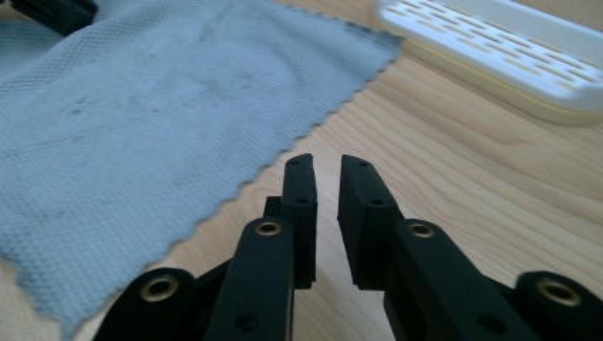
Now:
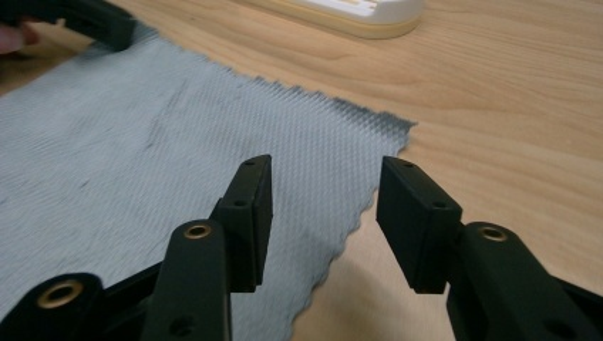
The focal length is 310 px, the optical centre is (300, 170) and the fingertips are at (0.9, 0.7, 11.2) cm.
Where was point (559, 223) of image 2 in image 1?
out of view
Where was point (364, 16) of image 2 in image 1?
[557, 96]
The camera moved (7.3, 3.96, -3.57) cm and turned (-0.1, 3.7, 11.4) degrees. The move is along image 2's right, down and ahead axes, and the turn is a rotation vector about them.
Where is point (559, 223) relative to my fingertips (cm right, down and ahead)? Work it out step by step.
In image 1: out of view, so can't triangulate
Depth ≈ 13.1 cm
Right of the camera = (x - centre x) * depth / focal length = (559 - 300) * 13.1 / 310 = 10.9 cm
Down from the camera = (y - centre y) * depth / focal length = (223 - 170) * 13.1 / 310 = 2.2 cm
Offset = (right, down, depth) - fingertips = (10.9, 2.2, 13.1) - (0.9, 0.7, 11.2) = (10.0, 1.5, 1.9) cm
Between the fingers? no
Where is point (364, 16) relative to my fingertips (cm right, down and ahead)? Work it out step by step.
In image 1: (557, 96)
Lens distortion: small
Corrected for the turn = (557, 96) rotated by (0.1, -3.7, -11.4) degrees = (507, 54)
Parallax in x = 507 - 364 = 143 px
Pixels from centre = 507 - 300 = 207 px
Depth = (focal length * move right - pixels from centre * move ahead) / parallax = (310 * 7.3 - 207 * (-3.57)) / 143 = (2263 - (-738.99)) / 143 = 3001.99 / 143 = 21.0 cm
Right of the camera = (x - centre x) * depth / focal length = (364 - 300) * 21.0 / 310 = 4.3 cm
Down from the camera = (y - centre y) * depth / focal length = (16 - 170) * 21.0 / 310 = -10.4 cm
Offset = (right, down, depth) - fingertips = (4.3, -10.4, 21.0) - (0.9, 0.7, 11.2) = (3.4, -11.1, 9.8) cm
Between the fingers? no
